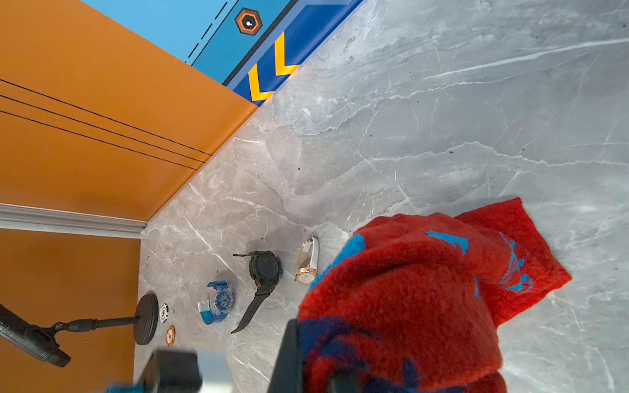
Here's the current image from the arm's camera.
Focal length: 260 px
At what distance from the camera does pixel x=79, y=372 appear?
It's about 68.1 centimetres away.
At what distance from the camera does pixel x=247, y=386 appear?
It's about 45.0 centimetres away.
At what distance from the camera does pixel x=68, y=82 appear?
It's about 48.3 centimetres away.
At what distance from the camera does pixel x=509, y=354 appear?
It's about 23.7 centimetres away.
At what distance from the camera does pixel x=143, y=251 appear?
It's about 85.1 centimetres away.
